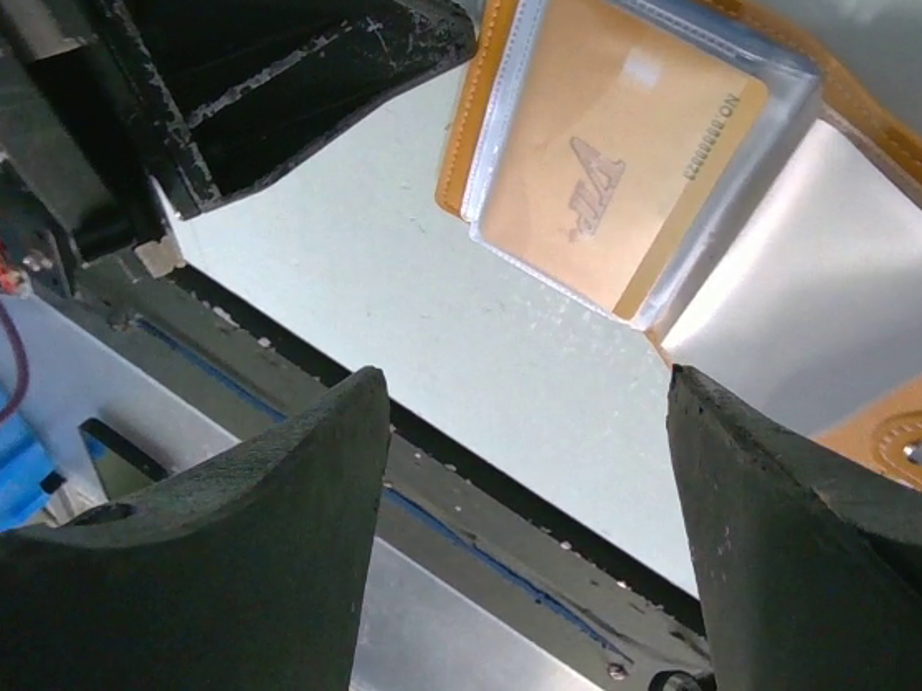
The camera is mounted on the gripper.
Before the grasp: does the gold credit card fit within a 3 cm grip aperture? Return a boolean.
Answer:
False
How far is the gold credit card from where the picture was taken? Answer in cm. No need to be exact.
Answer:
17
How far is the wallet from where the picture was taken? Answer in cm. No need to be exact.
Answer:
17
